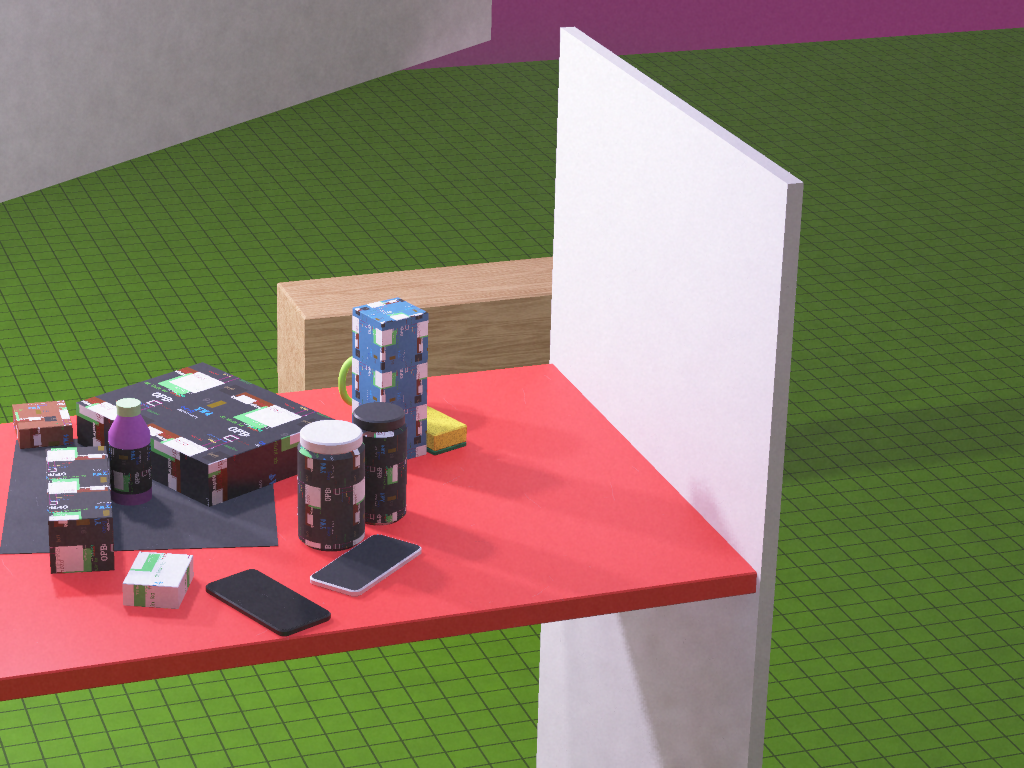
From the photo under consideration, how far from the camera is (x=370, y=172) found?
702.2 cm

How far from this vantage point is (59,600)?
2956 millimetres

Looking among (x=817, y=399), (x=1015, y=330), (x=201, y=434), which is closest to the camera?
(x=201, y=434)

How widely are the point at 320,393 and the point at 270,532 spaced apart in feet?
1.481

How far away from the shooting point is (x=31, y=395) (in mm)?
5499

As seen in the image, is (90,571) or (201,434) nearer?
(90,571)

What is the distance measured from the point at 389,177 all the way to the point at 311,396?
137.47 inches

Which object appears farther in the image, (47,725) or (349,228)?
(349,228)

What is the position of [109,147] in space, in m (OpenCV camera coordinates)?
(-1.098, -0.645, 6.994)

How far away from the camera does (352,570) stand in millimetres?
3029

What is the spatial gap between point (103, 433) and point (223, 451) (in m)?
0.200

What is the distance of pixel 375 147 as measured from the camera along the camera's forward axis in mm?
7239

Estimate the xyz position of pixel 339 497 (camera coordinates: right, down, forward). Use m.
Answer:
(-0.206, 0.135, 3.061)

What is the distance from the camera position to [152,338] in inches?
229.43

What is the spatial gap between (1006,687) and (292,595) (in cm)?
183.7

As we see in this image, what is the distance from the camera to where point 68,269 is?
623.9 centimetres

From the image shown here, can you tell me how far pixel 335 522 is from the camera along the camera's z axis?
10.081ft
